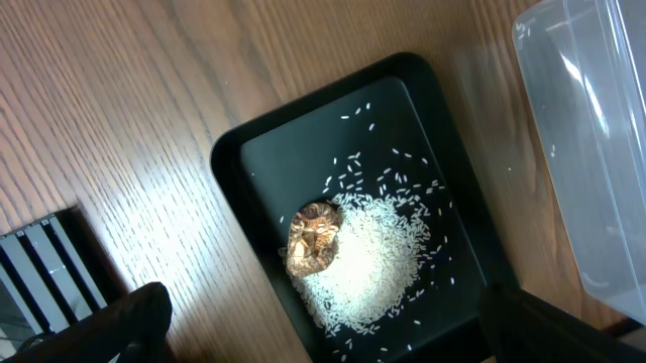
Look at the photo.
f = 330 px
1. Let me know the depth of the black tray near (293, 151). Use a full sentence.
The distance between the camera and the black tray near (293, 151) comes out to 28.6 cm.
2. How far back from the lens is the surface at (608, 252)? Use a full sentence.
The surface at (608, 252) sits 28.4 cm from the camera.
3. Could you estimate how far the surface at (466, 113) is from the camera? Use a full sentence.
Looking through the camera, the surface at (466, 113) is about 30.4 cm away.
